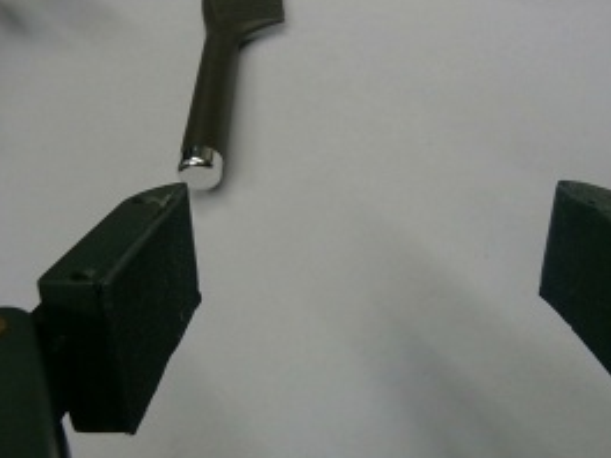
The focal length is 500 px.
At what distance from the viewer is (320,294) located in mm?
184

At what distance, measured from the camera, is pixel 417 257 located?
0.593 feet

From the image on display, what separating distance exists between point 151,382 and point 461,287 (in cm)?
11.5

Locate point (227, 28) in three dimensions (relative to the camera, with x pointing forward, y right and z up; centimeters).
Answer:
(28.2, -4.3, 11.2)

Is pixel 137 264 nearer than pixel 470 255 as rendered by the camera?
Yes

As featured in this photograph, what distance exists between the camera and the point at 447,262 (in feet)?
0.579

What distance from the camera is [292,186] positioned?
0.713 ft

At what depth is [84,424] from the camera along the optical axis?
7.9cm

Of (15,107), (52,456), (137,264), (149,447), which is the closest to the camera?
(52,456)

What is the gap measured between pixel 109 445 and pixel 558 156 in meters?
0.193

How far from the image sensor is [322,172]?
0.217 metres

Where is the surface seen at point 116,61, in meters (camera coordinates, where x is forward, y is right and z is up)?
(0.311, -0.114, 0.102)

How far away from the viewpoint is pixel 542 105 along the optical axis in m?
0.204

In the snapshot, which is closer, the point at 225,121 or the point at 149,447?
the point at 149,447

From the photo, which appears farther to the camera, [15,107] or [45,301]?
[15,107]

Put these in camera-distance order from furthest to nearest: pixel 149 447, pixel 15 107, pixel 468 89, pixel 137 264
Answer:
pixel 15 107 → pixel 468 89 → pixel 149 447 → pixel 137 264

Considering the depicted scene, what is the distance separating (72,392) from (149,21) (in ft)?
0.996

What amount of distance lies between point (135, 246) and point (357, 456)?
0.103 meters

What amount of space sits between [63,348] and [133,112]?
22.7 centimetres

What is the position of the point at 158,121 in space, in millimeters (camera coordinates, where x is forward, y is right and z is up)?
(267, -76, 56)

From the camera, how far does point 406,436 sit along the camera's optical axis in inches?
5.85

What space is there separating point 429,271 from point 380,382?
0.140 feet

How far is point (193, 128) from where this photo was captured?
0.737 feet
